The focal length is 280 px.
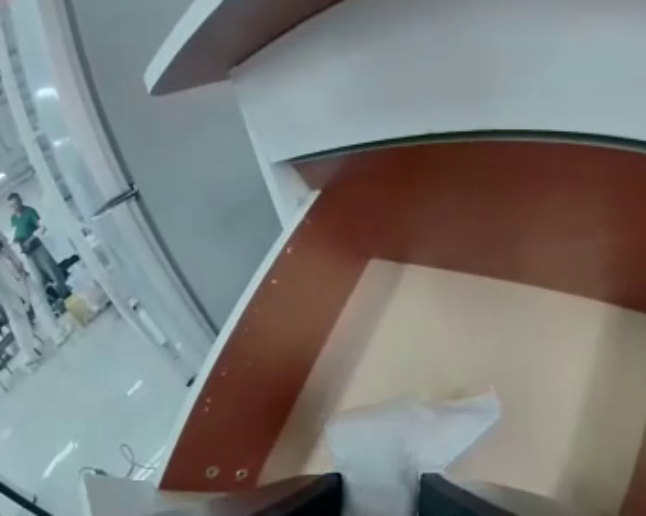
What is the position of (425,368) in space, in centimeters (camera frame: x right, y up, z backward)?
(7.7, -8.3, -19.3)

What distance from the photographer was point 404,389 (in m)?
0.193

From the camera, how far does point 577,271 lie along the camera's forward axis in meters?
0.146

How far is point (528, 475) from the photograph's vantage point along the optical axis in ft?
0.358

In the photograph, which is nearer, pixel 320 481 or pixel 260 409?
pixel 320 481

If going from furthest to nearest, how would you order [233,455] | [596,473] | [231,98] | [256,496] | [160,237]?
[231,98]
[160,237]
[233,455]
[596,473]
[256,496]

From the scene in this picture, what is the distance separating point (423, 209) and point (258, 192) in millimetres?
493

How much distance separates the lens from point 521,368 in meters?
0.153

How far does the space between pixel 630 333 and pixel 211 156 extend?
649 millimetres

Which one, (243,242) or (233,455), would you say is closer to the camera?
(233,455)

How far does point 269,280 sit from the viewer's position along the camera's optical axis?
0.708 ft

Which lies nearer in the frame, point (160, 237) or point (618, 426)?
point (618, 426)

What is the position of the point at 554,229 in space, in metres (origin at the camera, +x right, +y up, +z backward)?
(0.137, 0.025, -0.140)

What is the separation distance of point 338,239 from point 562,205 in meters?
0.176

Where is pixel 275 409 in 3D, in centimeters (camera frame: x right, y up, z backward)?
(-4.6, -12.8, -22.5)

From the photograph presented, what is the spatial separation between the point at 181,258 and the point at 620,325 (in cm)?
61.4

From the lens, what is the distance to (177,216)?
20.37 inches

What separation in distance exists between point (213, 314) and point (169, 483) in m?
0.425

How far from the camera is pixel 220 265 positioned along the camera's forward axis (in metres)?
0.578

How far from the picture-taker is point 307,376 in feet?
0.809

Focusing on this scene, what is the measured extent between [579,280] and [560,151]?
0.337 ft

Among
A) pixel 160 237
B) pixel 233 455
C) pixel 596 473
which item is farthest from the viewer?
pixel 160 237

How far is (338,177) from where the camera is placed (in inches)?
8.59
